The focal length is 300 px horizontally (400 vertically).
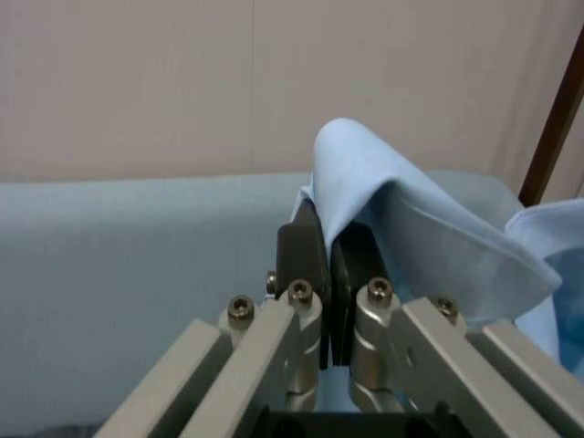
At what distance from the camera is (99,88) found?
555 mm

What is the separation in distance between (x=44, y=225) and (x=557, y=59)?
1.216 meters

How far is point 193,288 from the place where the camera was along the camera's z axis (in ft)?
1.978

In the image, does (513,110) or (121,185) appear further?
(513,110)

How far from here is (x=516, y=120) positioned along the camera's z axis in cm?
83.0

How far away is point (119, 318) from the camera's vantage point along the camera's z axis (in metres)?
0.581

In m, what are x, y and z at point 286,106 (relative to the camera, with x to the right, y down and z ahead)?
(-0.007, -0.193, 0.668)

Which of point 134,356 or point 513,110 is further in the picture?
point 513,110

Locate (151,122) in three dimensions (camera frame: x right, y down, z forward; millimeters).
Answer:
(-281, -150, 603)

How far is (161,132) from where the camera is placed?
2.021ft

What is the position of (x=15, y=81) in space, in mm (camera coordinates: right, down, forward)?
(-481, -183, 518)

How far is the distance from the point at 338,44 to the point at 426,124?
11.72 inches

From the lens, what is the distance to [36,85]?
52.7 cm

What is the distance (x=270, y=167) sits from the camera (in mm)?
713

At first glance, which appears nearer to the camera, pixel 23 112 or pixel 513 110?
pixel 23 112

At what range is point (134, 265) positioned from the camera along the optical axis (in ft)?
1.832

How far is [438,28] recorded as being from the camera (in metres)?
0.679

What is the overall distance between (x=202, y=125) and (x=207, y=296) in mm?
272

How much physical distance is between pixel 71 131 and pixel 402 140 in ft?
2.449

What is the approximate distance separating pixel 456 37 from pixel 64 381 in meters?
1.032

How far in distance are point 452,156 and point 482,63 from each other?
0.612 feet
